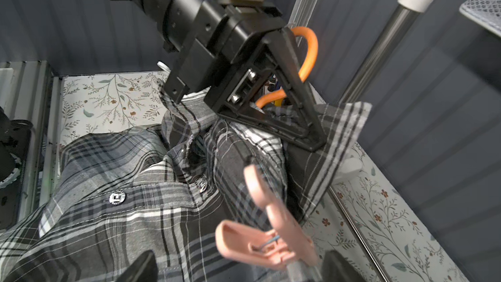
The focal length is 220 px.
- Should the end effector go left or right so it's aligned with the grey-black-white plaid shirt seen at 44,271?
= left
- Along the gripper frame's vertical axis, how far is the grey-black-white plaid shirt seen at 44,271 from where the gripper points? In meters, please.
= 0.076 down
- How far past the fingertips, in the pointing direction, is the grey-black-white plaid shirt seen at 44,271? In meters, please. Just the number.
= 0.047
